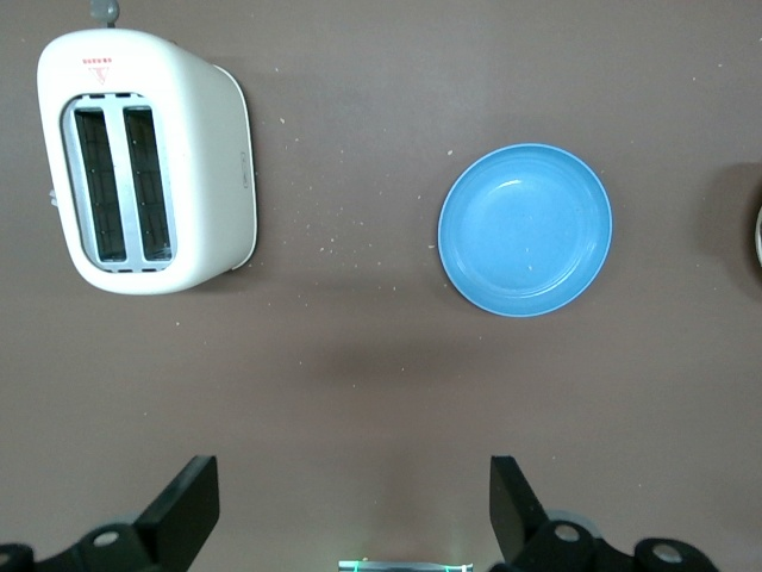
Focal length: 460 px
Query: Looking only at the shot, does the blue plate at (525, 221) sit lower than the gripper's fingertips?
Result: Nope.
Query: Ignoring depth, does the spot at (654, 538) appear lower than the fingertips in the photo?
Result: Yep.
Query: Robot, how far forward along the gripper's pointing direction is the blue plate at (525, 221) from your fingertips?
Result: I'd say 15.4 inches.
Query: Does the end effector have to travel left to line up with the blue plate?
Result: nope
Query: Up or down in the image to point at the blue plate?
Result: Go up to aim at the blue plate.
